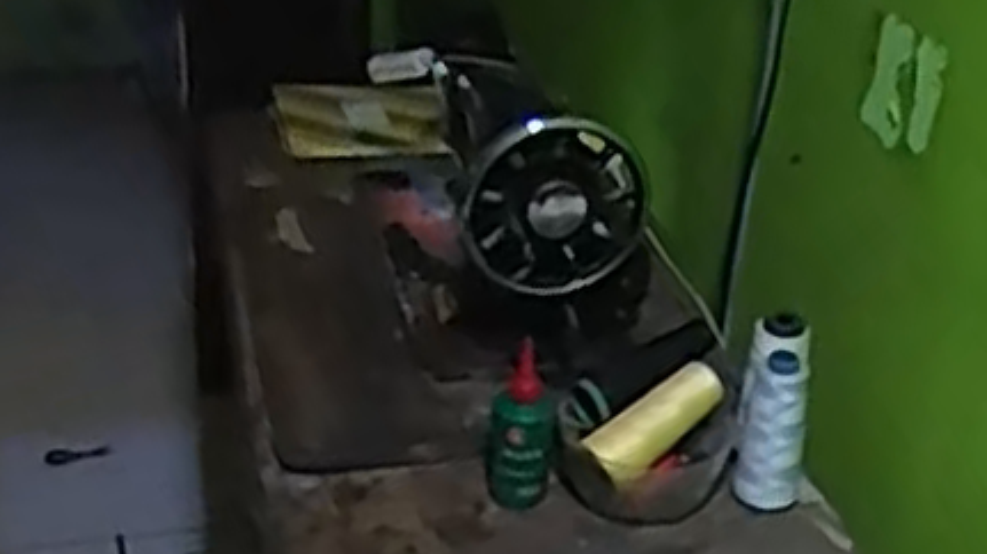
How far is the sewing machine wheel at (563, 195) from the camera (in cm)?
103.1
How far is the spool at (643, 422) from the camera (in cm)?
99.2
